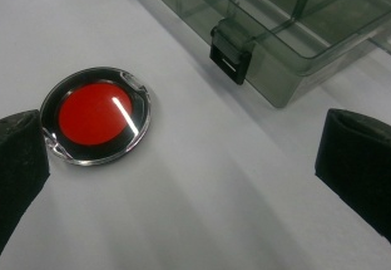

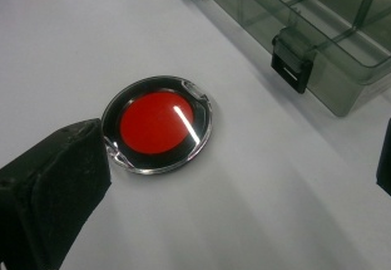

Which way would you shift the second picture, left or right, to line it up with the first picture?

left

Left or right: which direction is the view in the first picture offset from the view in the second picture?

right

